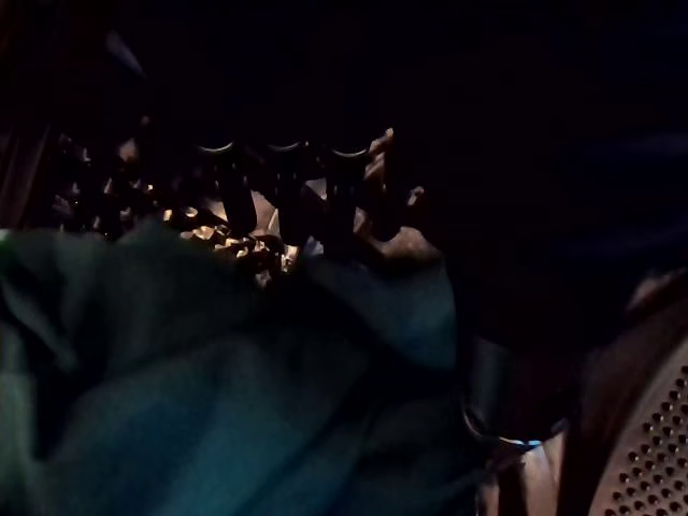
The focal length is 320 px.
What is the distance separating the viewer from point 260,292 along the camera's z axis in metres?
0.146

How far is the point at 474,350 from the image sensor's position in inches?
5.46

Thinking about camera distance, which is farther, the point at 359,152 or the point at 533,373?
the point at 359,152

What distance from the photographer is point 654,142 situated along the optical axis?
54 mm

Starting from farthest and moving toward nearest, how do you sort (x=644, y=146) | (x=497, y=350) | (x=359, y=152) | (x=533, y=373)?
(x=497, y=350) → (x=359, y=152) → (x=533, y=373) → (x=644, y=146)

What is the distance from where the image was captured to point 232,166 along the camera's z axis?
0.271 ft

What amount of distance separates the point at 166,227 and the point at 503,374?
0.601 ft

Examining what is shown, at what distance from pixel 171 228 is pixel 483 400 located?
0.194 meters

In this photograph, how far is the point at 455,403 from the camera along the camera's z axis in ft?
0.440

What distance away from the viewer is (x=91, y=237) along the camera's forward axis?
0.117 m

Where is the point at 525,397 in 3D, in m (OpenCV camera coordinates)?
(0.059, 0.044, 0.110)

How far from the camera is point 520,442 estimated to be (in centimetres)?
12.5

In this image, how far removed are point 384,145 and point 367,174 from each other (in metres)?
0.043

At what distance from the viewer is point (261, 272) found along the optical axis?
15.2 centimetres

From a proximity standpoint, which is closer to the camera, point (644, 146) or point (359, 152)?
point (644, 146)

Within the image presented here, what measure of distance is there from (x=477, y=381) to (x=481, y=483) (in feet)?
0.194

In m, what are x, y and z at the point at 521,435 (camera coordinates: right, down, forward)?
(0.065, 0.064, 0.123)
